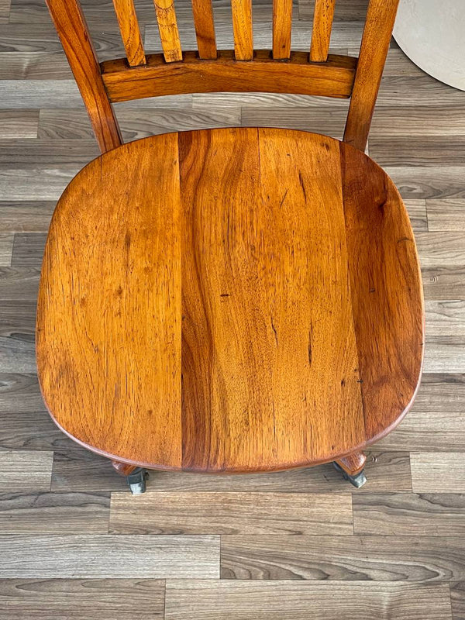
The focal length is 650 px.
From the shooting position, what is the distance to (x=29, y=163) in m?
1.46

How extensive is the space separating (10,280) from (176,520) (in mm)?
600

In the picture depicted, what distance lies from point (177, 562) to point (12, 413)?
42 centimetres

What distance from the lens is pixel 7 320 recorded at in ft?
4.34

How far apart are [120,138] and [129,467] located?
56 centimetres

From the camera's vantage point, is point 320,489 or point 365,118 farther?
point 320,489

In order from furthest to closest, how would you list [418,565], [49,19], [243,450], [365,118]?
[49,19] > [418,565] > [365,118] > [243,450]

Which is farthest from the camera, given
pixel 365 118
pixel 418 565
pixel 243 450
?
pixel 418 565

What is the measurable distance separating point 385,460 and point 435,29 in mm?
963

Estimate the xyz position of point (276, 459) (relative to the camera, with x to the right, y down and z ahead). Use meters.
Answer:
(0.05, 0.17, 0.73)

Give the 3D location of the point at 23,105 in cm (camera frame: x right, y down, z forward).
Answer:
(-49, -48, 153)

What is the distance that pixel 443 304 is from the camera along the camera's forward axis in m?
1.31

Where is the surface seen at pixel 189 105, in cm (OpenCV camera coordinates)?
(-10, -48, 151)

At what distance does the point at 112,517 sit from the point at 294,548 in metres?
0.33

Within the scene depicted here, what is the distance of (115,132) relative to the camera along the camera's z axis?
0.92m

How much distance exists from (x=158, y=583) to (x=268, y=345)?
0.58 metres

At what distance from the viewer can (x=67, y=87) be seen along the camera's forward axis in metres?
1.54

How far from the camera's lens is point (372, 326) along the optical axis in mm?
786

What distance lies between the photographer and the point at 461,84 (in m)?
1.50

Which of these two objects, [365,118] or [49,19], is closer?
[365,118]

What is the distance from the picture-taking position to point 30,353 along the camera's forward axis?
130cm

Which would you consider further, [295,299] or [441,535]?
[441,535]

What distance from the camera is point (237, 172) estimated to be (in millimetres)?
880
